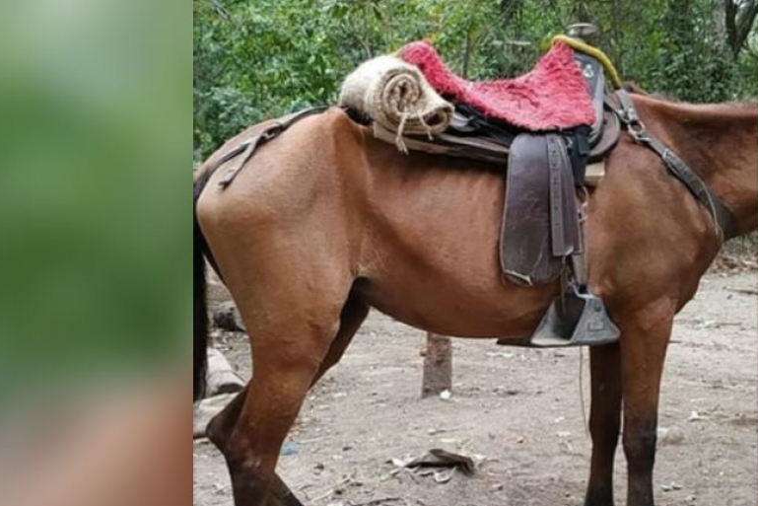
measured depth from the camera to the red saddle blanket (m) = 3.37
